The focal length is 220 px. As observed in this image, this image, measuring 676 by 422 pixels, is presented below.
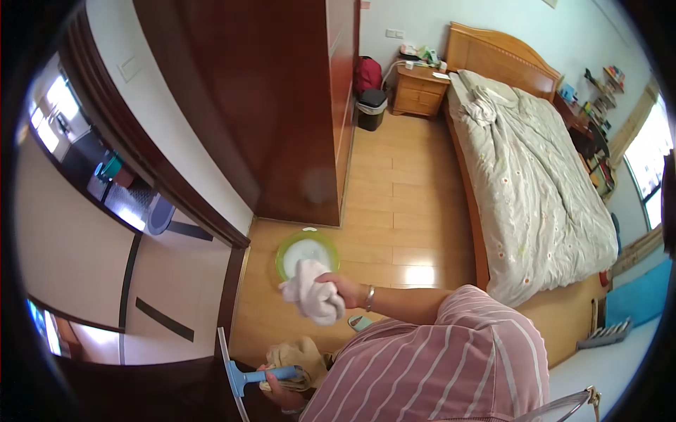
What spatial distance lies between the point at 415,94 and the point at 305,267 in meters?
1.777

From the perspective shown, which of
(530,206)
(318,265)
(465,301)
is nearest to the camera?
(465,301)

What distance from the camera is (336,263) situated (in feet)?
3.999

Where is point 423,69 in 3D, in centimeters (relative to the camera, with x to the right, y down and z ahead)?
(66.1, -118.0, 154.6)

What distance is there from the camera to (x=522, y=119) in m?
1.235

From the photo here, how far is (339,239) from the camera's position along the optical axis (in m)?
1.291

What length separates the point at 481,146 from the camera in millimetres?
1103

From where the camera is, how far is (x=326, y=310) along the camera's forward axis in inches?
16.15

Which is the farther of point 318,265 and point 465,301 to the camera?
point 318,265

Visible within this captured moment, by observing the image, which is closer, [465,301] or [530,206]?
[465,301]

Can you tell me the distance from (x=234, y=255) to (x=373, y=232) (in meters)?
0.932

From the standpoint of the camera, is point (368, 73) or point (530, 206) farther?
point (368, 73)

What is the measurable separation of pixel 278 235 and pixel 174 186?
741mm

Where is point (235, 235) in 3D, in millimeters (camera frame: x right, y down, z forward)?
(-648, 184, 1132)

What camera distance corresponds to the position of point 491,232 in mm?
939

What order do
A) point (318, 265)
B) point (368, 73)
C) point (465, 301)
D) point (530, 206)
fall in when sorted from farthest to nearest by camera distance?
point (368, 73)
point (530, 206)
point (318, 265)
point (465, 301)

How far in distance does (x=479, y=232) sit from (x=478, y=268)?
20.3 centimetres

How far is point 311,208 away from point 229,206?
50.3 centimetres

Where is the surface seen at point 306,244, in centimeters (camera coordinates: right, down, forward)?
(-23.8, 23.6, 124.2)

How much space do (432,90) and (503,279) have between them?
5.154 feet

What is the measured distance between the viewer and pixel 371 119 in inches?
69.35

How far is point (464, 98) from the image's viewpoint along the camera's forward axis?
139.4 centimetres

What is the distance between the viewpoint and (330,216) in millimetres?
1333
